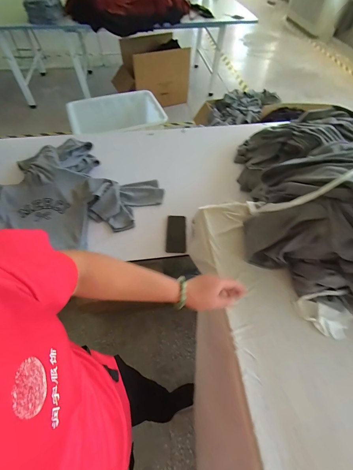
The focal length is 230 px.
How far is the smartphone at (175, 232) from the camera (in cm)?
85.4
